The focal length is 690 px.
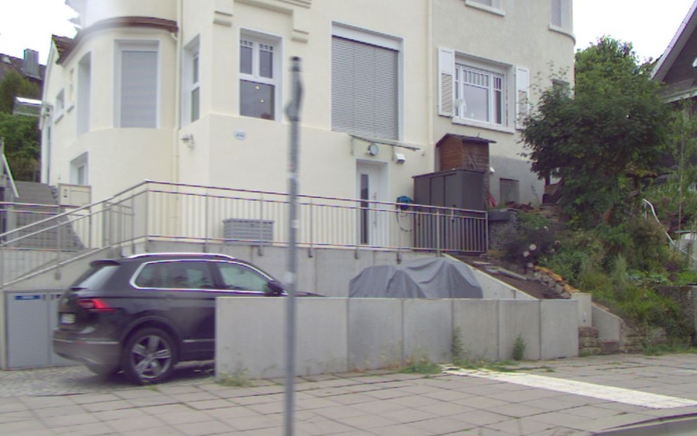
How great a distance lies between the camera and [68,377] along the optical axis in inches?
339

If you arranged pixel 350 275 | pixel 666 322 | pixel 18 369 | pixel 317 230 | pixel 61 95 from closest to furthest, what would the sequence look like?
pixel 18 369 < pixel 350 275 < pixel 666 322 < pixel 317 230 < pixel 61 95

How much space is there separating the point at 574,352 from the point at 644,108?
260 inches

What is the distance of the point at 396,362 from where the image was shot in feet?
32.2

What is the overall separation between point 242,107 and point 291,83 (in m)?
12.4

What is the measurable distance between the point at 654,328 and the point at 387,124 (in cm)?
742

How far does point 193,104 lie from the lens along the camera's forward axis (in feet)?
52.4

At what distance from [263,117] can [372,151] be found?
2993mm

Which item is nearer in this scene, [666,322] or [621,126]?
[666,322]

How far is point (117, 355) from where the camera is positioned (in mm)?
8271

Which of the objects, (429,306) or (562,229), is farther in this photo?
(562,229)

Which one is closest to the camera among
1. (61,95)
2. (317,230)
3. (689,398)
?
(689,398)

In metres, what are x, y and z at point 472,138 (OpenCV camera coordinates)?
(3.00, -1.85, 17.53)

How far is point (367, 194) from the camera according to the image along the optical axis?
14226mm

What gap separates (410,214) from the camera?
14.9 metres

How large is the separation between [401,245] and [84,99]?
8560mm

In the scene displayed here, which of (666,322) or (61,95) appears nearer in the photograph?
(666,322)

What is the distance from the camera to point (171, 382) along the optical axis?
8.23 metres

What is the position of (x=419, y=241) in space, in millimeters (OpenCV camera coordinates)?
(1490, 502, 15078)

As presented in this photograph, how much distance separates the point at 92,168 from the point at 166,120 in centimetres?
199

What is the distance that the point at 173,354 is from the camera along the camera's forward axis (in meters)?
8.91

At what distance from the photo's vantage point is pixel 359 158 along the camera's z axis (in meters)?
17.0

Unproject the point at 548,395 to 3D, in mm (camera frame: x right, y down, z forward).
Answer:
(2102, 1812, 7472)
